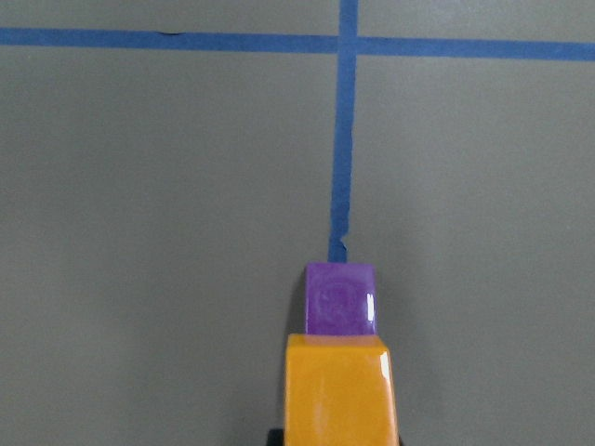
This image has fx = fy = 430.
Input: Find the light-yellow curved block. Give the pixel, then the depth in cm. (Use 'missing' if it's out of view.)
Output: missing
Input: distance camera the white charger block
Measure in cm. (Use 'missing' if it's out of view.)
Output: missing
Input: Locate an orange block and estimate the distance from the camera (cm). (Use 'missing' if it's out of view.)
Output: (341, 387), 13.9 cm
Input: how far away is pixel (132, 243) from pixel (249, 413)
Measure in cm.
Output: Going straight from pixel (249, 413) to pixel (132, 243) covers 10.6 cm.
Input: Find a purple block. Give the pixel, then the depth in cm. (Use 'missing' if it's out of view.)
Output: (341, 296), 18.9 cm
